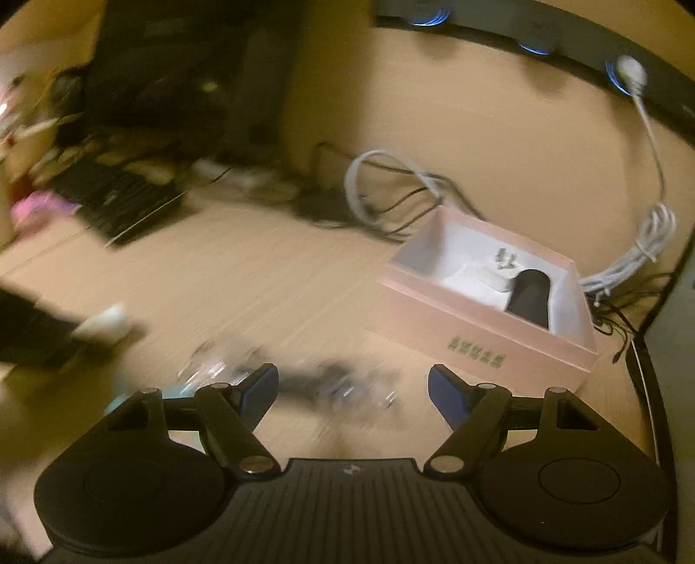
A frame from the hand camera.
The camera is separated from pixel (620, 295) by 13.5 inches.
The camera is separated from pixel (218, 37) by 12.9 inches.
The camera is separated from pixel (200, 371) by 9.0 inches.
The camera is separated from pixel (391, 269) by 10.3 inches.
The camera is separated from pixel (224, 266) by 13.5 inches.
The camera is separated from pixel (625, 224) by 12.6 inches.
